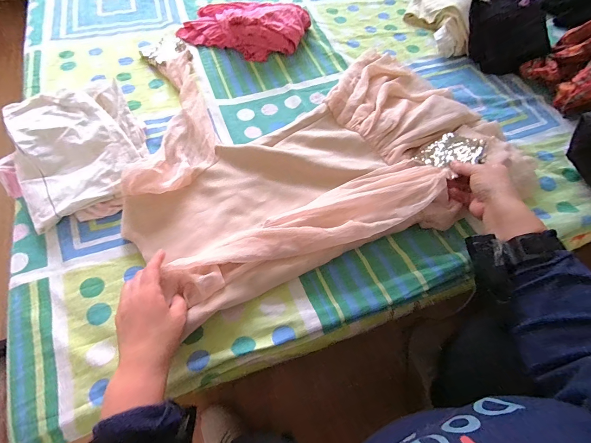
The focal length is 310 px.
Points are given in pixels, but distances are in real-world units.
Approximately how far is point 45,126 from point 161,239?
294 millimetres

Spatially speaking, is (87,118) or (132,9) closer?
(87,118)

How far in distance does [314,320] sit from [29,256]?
0.464 metres

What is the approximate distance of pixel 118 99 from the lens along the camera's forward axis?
0.563m

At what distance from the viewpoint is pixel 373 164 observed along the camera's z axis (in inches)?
22.71

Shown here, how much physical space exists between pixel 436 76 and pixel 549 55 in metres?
0.239

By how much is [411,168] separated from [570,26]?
674mm

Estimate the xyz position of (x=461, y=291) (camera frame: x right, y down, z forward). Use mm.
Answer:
(269, 113, 494)

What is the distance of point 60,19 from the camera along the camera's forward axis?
2.549 feet

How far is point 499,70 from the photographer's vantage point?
28.40 inches

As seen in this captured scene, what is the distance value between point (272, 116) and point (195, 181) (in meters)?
0.231

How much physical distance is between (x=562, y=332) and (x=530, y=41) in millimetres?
657

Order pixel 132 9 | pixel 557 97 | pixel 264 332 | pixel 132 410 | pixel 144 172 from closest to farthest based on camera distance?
1. pixel 132 410
2. pixel 264 332
3. pixel 144 172
4. pixel 557 97
5. pixel 132 9

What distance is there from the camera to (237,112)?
651 millimetres

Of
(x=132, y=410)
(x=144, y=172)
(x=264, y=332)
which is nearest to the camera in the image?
(x=132, y=410)

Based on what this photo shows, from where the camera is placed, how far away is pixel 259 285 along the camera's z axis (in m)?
0.450

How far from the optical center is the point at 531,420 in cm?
24.5

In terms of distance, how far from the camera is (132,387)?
12.62 inches

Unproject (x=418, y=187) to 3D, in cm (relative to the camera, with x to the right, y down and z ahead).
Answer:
(20.1, -5.5, 50.0)

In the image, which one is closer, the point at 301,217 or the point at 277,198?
the point at 301,217

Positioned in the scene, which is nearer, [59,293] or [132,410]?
[132,410]

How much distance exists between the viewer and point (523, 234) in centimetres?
39.6

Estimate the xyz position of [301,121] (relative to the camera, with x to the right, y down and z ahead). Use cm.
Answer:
(1.2, -20.3, 61.7)
